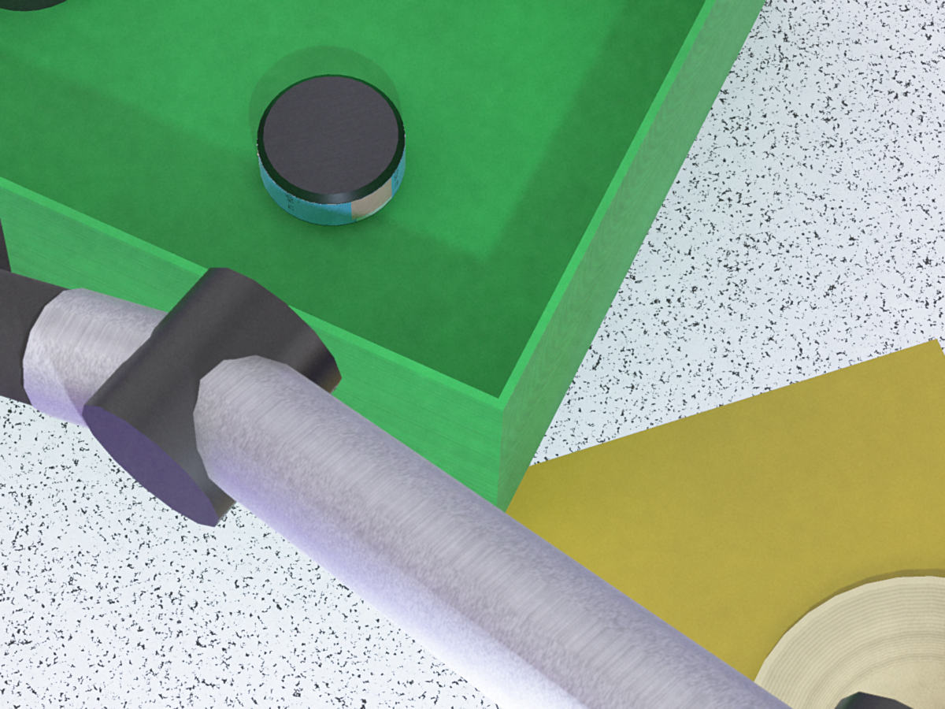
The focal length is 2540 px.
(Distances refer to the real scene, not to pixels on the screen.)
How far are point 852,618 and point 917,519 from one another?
0.076 m

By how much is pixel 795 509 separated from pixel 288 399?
0.563m

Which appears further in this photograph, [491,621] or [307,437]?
[307,437]

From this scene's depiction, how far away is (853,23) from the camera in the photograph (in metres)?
1.534

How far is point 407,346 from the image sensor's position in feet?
4.712

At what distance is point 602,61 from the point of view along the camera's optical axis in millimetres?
1516

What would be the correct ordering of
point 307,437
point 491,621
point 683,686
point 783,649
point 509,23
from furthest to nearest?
point 509,23 → point 783,649 → point 307,437 → point 491,621 → point 683,686

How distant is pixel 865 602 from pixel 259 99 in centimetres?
46.1

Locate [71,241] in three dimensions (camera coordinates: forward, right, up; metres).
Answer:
(1.306, -0.206, 0.058)

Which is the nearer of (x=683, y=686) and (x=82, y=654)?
(x=683, y=686)

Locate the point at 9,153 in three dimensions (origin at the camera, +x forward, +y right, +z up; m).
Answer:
(1.484, -0.270, 0.117)

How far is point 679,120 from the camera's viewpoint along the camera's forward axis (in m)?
1.398

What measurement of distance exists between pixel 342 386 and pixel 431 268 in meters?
0.168

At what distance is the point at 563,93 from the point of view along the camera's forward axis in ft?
4.942

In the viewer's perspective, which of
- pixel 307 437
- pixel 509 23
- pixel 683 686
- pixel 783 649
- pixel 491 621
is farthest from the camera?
pixel 509 23

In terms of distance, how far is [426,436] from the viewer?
1.314 metres

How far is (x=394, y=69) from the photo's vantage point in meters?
1.511

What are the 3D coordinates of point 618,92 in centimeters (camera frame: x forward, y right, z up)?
(150.7, 8.7, 15.5)

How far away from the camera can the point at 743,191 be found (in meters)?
1.484

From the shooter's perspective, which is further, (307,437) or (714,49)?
(714,49)

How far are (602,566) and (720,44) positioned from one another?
0.300 meters

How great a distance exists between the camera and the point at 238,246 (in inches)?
57.51

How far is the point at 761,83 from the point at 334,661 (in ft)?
1.430
